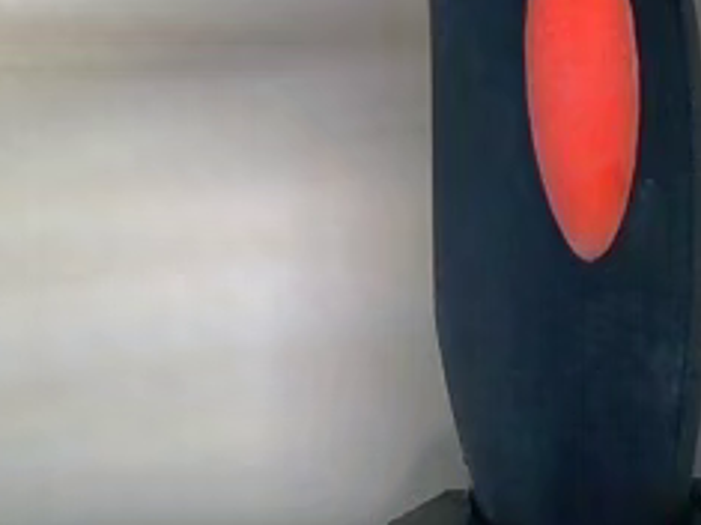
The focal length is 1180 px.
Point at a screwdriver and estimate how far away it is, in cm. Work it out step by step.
Position in the image: (565, 210)
Opposite edges: (472, 470), (690, 466)
Span in the image = sqrt((690 - 472)**2 + (470 - 466)**2) = 218 px
Physical span ~ 1.7 cm
Depth = focal length * physical span / span in the image = 1180 * 1.7 / 218 = 9.2 cm
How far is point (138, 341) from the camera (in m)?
0.114
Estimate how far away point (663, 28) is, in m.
0.101
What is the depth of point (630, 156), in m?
0.098
